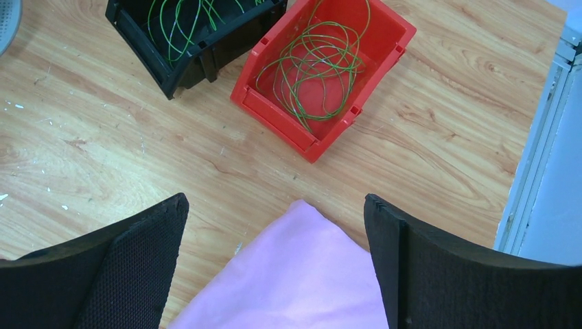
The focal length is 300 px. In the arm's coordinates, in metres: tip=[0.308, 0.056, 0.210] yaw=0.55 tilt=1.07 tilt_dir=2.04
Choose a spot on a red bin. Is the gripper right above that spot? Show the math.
Red bin: pixel (271, 119)
Spot straight below the gripper: (258, 212)
Gap right in the image ≈ 0.011 m
Gap up in the image ≈ 0.100 m
Image right, in the arm's axes = (cos(yaw), sin(yaw)) = (cos(0.55), sin(0.55)) = (0.853, 0.523)
Image up, in the arm's axes = (-sin(yaw), cos(yaw)) = (-0.523, 0.853)
Move = gap right * image right + gap up * image up = 0.011 * (0.853, 0.523) + 0.100 * (-0.523, 0.853) = (-0.043, 0.091) m
Target = tip + move = (0.308, 0.056) + (-0.043, 0.091) = (0.265, 0.147) m
Distance to move = sqrt((-0.043)^2 + 0.091^2) = 0.101 m
Lined up (within 0.02 m)? 0.101 >= 0.02, so no
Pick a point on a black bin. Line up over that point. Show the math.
Black bin: pixel (185, 72)
Spot straight below the gripper: (258, 212)
Gap right in the image ≈ -0.078 m
Gap up in the image ≈ 0.137 m
Image right, in the arm's axes = (cos(yaw), sin(yaw)) = (cos(0.55), sin(0.55)) = (0.853, 0.523)
Image up, in the arm's axes = (-sin(yaw), cos(yaw)) = (-0.523, 0.853)
Move = gap right * image right + gap up * image up = -0.078 * (0.853, 0.523) + 0.137 * (-0.523, 0.853) = (-0.138, 0.076) m
Target = tip + move = (0.308, 0.056) + (-0.138, 0.076) = (0.170, 0.132) m
Distance to move = sqrt((-0.138)^2 + 0.076^2) = 0.158 m
Lined up to begin with (within 0.02 m)? 0.158 >= 0.02, so no
